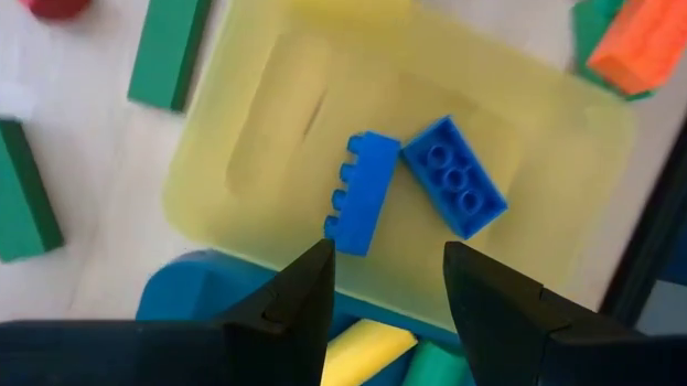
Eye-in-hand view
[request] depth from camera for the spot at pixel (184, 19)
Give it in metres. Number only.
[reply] 0.187
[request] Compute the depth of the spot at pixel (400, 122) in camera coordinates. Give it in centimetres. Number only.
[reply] 21.6
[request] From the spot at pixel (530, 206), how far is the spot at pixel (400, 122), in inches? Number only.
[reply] 4.1
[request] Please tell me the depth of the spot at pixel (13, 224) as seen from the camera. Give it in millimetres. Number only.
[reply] 191
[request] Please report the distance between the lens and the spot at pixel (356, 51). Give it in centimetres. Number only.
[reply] 20.9
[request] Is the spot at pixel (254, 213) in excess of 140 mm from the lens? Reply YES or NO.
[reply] YES
